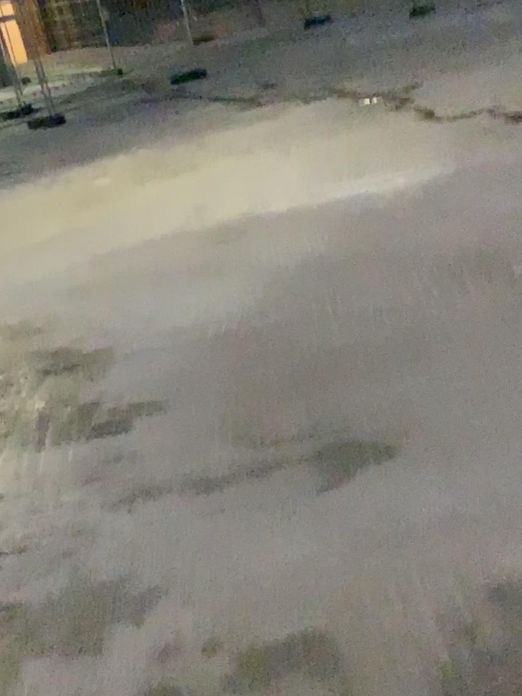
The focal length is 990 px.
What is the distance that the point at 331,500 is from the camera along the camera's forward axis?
3.14m

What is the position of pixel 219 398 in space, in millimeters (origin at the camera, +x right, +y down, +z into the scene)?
(-171, 210, 4110)

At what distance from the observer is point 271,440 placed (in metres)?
3.64

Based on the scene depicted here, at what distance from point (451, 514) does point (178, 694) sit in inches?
38.6

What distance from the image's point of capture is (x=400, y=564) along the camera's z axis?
107 inches

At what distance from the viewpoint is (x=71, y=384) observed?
466cm

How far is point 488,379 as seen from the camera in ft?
12.2

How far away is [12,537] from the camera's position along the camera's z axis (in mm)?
3358

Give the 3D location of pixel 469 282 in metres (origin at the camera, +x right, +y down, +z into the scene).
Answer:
(1.02, -0.32, 4.79)

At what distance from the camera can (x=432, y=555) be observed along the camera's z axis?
2.72m

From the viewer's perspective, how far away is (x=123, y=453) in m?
3.81

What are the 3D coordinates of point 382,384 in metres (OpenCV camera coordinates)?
(0.48, 0.14, 3.89)

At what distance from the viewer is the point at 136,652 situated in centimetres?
259
